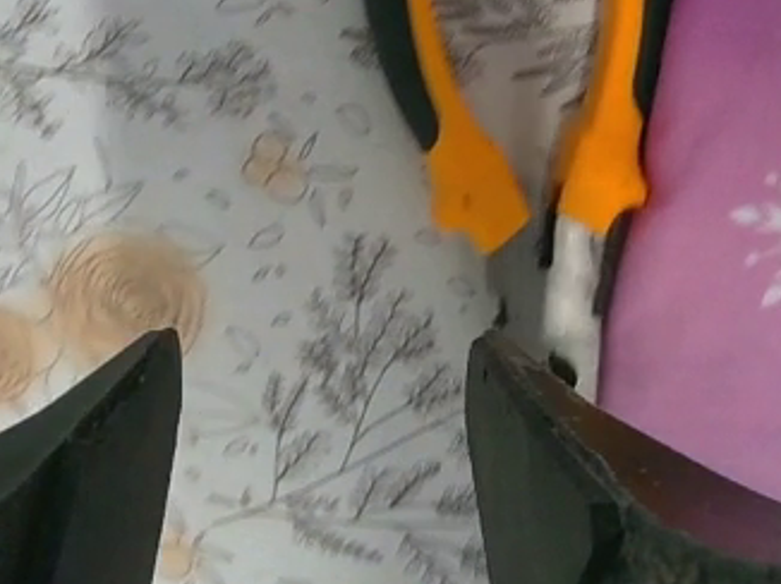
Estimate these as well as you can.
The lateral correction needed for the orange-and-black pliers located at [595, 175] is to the right.
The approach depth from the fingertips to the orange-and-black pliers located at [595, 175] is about 6 centimetres.
